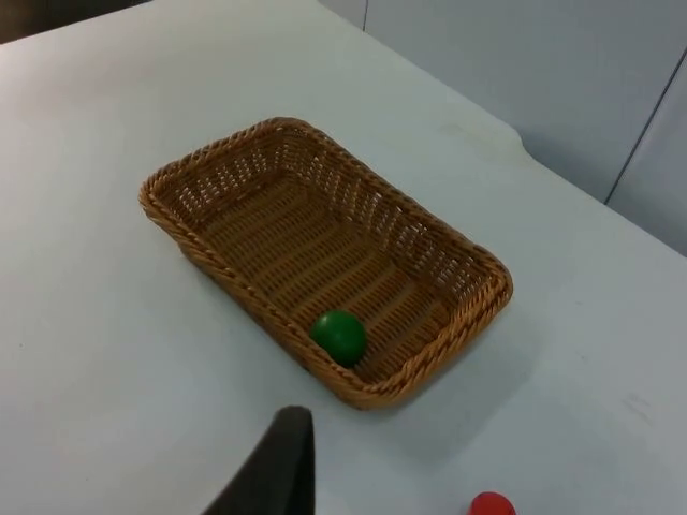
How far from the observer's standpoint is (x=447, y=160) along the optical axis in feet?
2.40

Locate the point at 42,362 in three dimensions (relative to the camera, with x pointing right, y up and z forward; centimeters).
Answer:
(-23.1, -6.6, 51.0)

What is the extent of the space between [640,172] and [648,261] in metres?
0.10

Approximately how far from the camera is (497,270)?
53.5cm

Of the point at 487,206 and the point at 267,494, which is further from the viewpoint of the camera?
the point at 487,206

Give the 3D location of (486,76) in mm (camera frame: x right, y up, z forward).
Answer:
(172, 238, 784)

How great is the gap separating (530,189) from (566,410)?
274 mm

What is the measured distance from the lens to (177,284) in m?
0.57

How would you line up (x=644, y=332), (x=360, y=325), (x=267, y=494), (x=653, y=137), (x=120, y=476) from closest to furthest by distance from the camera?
1. (x=267, y=494)
2. (x=120, y=476)
3. (x=360, y=325)
4. (x=644, y=332)
5. (x=653, y=137)

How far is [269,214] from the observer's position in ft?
2.07

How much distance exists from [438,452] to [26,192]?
17.76 inches

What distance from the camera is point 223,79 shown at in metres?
0.79

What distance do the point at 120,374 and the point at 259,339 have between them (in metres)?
0.11

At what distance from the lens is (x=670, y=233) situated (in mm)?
703

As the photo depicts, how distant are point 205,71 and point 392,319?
1.394ft

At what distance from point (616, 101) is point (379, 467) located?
1.491ft

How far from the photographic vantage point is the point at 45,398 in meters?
0.49

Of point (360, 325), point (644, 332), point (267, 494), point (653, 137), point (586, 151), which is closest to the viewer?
point (267, 494)

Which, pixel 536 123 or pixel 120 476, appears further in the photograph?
pixel 536 123

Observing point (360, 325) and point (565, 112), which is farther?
point (565, 112)

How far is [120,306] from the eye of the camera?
0.55 meters

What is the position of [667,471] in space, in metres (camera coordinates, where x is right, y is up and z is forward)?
(0.246, -0.148, 0.500)

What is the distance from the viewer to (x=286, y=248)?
1.982ft
